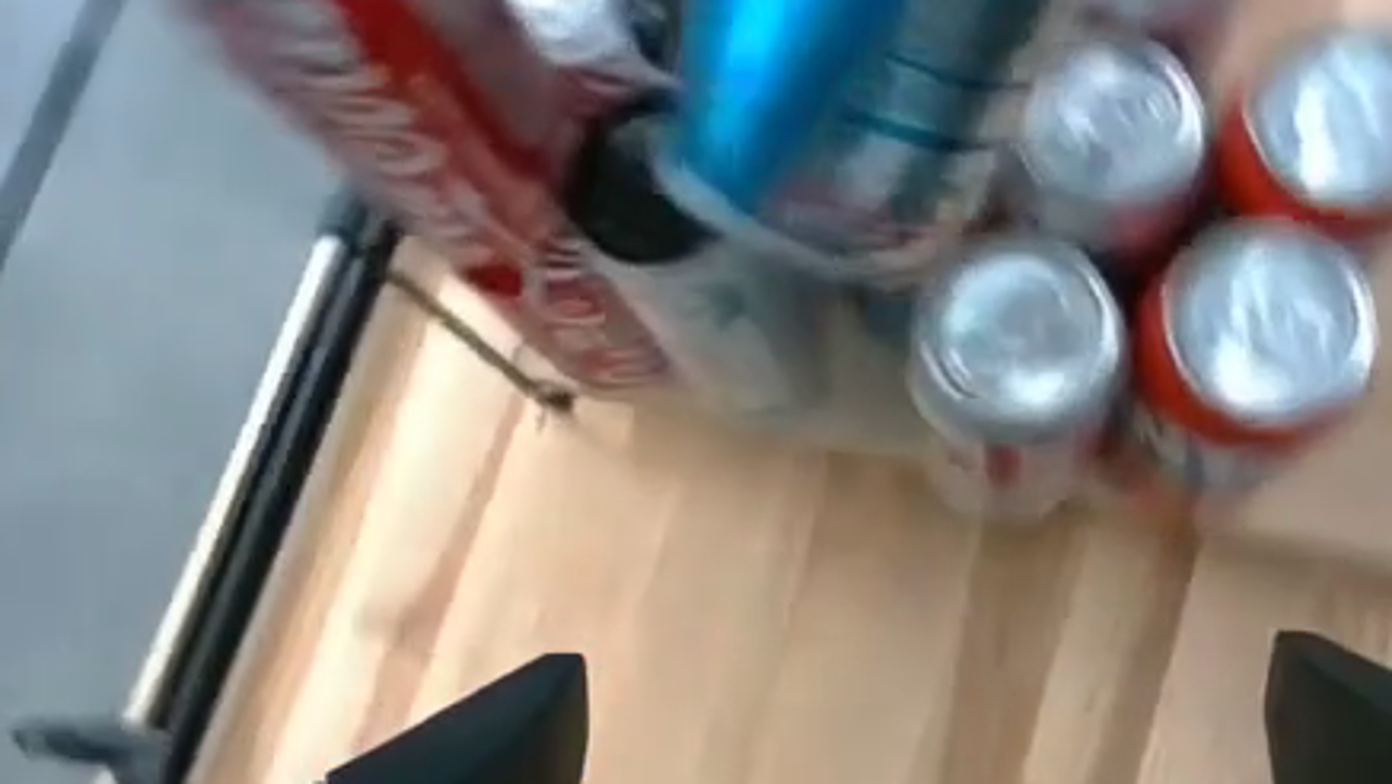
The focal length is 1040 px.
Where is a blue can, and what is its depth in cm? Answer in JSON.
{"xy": [864, 39], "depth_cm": 17.2}
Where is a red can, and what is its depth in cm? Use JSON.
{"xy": [1339, 132], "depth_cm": 28.3}
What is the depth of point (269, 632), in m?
0.488
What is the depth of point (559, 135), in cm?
28.3
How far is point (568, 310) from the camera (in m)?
0.357
